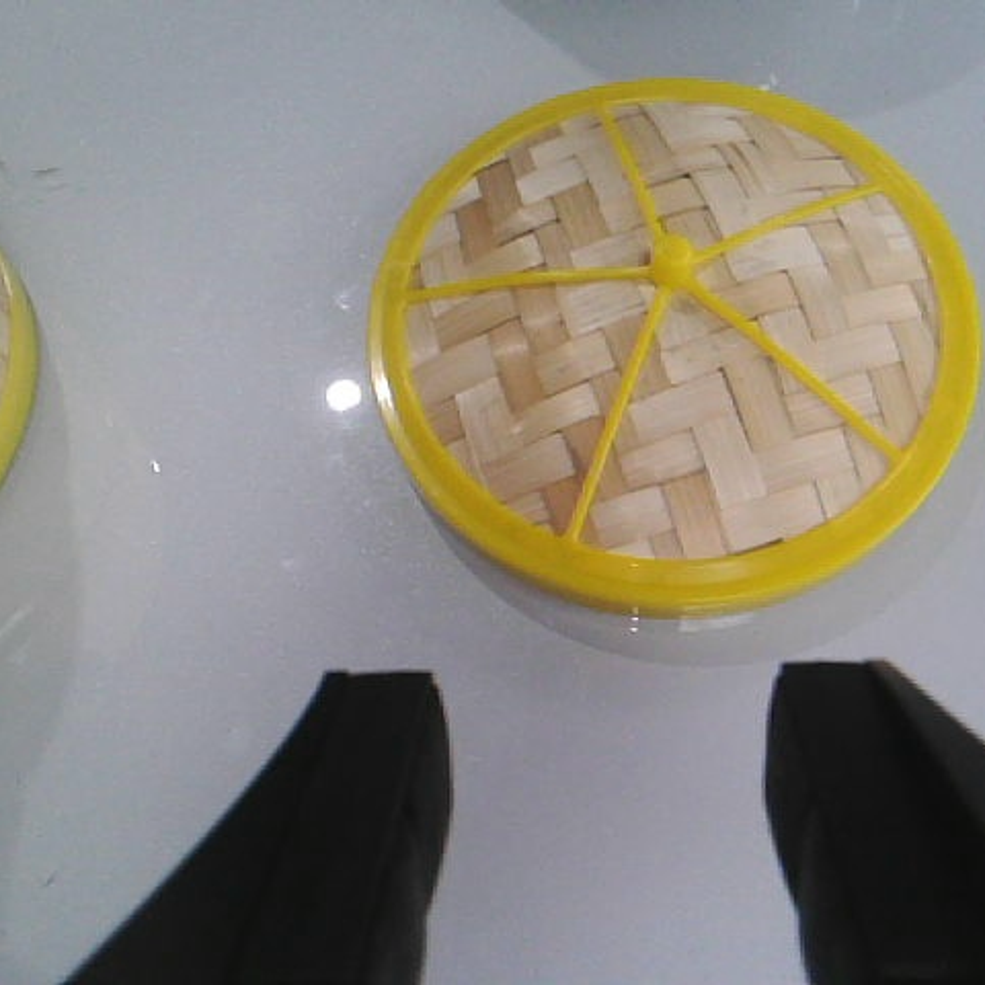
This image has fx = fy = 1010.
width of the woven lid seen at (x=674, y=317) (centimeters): 21.6
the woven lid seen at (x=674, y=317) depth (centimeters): 34.4
